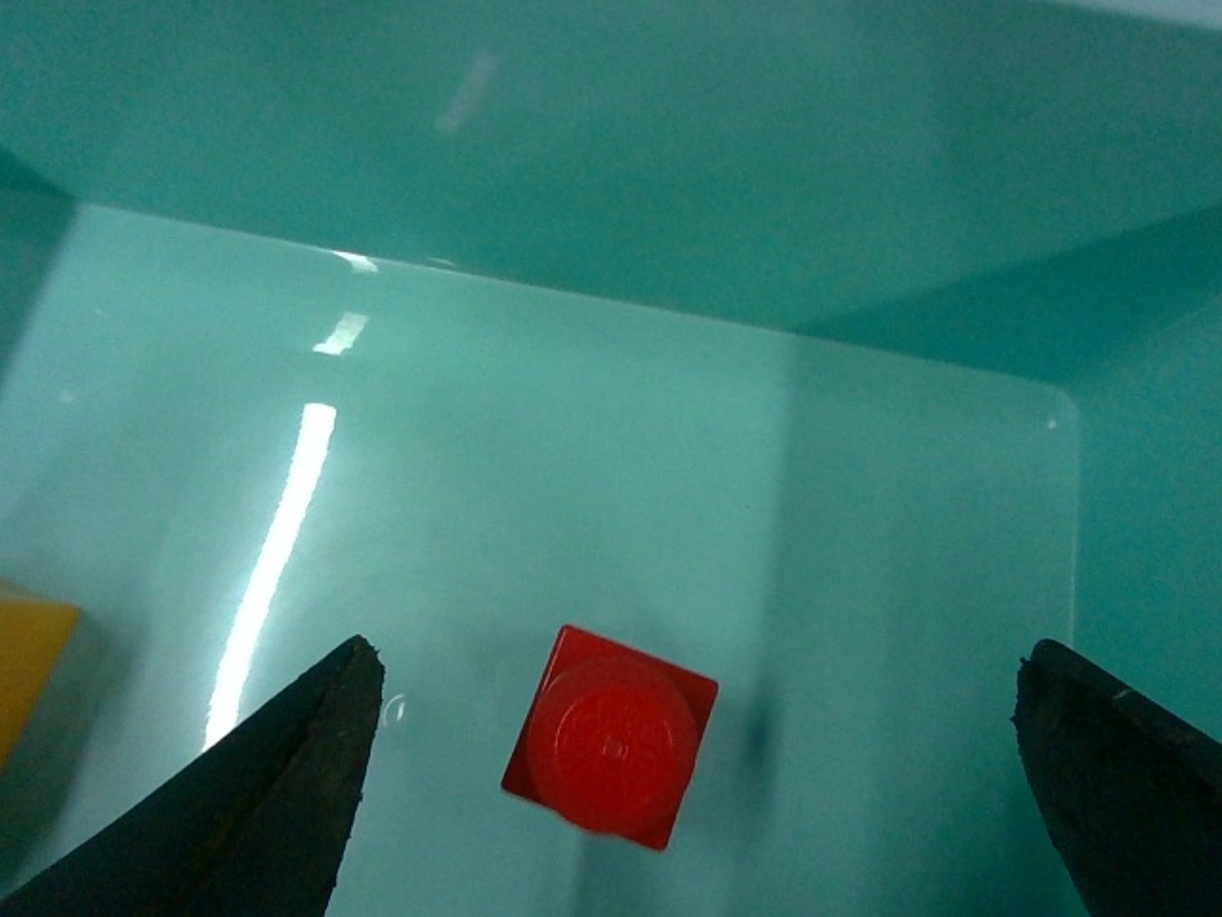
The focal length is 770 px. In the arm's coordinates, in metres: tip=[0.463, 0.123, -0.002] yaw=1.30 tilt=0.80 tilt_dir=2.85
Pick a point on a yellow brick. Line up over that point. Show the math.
Yellow brick: pixel (35, 658)
Where the gripper would land: (674, 658)
Error right in the image ≈ -0.135 m
Error up in the image ≈ 0.001 m
Image right, in the arm's axes = (cos(yaw), sin(yaw)) = (cos(1.30), sin(1.30)) = (0.267, 0.964)
Image up, in the arm's axes = (-sin(yaw), cos(yaw)) = (-0.964, 0.267)
Move = error right × image right + error up × image up = -0.135 × (0.267, 0.964) + 0.001 × (-0.964, 0.267) = (-0.037, -0.130) m
New position = tip + move = (0.463, 0.123) + (-0.037, -0.130) = (0.426, -0.007) m
Distance to move = √((-0.037)² + (-0.130)²) = 0.135 m
Lined up already (within 0.02 m)? 0.135 ≥ 0.02, so no
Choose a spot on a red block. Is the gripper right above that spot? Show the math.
Red block: pixel (611, 734)
Where the gripper would land: (674, 658)
Error right in the image ≈ -0.010 m
Error up in the image ≈ -0.011 m
Image right, in the arm's axes = (cos(yaw), sin(yaw)) = (cos(1.30), sin(1.30)) = (0.267, 0.964)
Image up, in the arm's axes = (-sin(yaw), cos(yaw)) = (-0.964, 0.267)
Move = error right × image right + error up × image up = -0.010 × (0.267, 0.964) + (-0.011) × (-0.964, 0.267) = (0.008, -0.013) m
New position = tip + move = (0.463, 0.123) + (0.008, -0.013) = (0.471, 0.110) m
Distance to move = √(0.008² + (-0.013)²) = 0.015 m
Lined up (within 0.02 m)? 0.015 < 0.02, so yes
